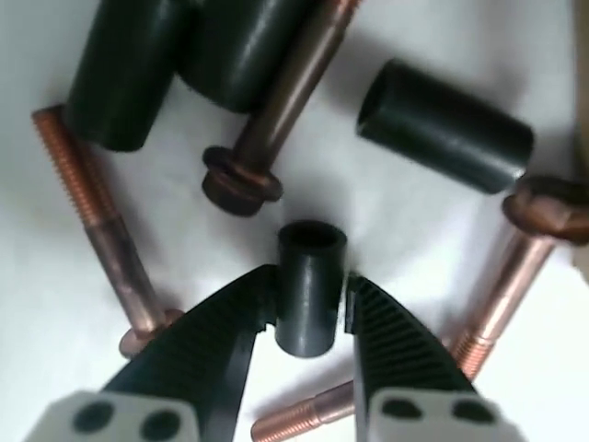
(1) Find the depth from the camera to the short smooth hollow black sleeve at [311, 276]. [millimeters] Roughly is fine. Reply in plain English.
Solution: That's 115 mm.
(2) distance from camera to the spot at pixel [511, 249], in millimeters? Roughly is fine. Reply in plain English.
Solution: That's 124 mm.
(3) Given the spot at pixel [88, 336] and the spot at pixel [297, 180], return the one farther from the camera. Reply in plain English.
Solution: The spot at pixel [88, 336] is deeper.
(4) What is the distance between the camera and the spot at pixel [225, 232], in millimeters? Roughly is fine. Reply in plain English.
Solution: Looks like 133 mm.
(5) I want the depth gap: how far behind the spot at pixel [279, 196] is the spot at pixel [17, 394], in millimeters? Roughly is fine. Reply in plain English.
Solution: 50 mm behind.
